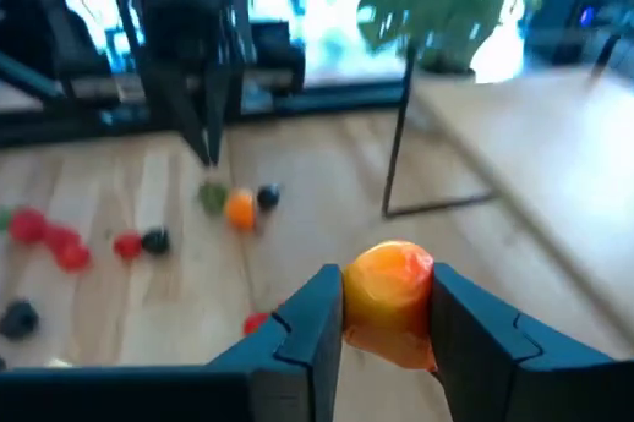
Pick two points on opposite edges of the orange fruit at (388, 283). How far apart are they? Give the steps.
Actual size ≈ 3.1 cm
Edge pixels: (387, 241), (390, 361)
Apparent size = sqrt((390 - 387)^2 + (361 - 241)^2) = 120 px
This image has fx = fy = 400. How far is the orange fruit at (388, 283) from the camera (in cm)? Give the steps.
Depth = focal length * actual size / apparent size = 400 * 3.1 / 120 = 10.3 cm
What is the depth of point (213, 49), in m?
0.313
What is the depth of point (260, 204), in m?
0.414
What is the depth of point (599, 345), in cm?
31.8
